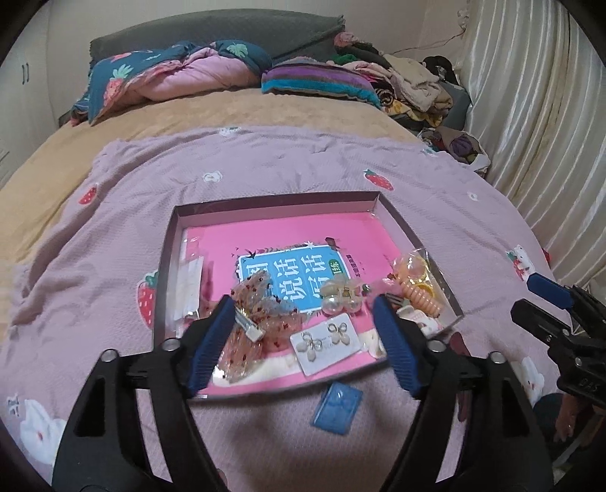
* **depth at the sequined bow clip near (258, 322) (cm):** 19.1
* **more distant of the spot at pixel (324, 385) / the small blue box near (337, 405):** spot at pixel (324, 385)
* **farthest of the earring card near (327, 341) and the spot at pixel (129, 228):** spot at pixel (129, 228)
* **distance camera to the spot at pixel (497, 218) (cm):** 41.5
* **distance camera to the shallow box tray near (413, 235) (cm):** 29.2
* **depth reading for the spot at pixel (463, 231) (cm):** 36.0
